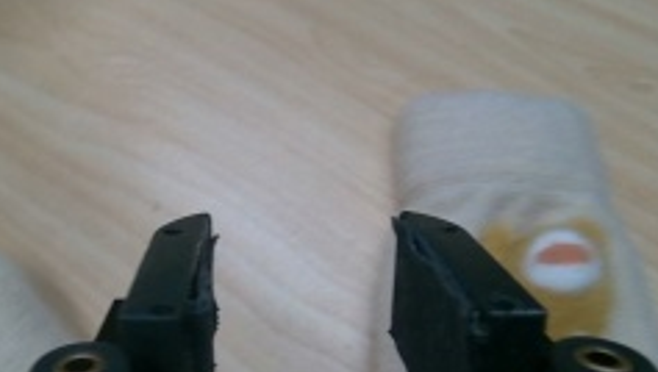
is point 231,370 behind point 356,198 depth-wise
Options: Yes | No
No
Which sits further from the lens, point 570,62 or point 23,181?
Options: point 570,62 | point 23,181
point 570,62
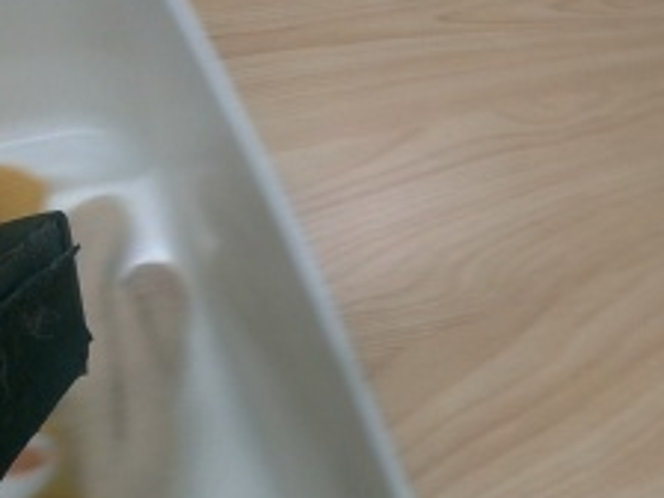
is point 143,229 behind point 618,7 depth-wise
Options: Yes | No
No
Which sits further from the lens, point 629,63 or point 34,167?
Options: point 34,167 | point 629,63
point 629,63
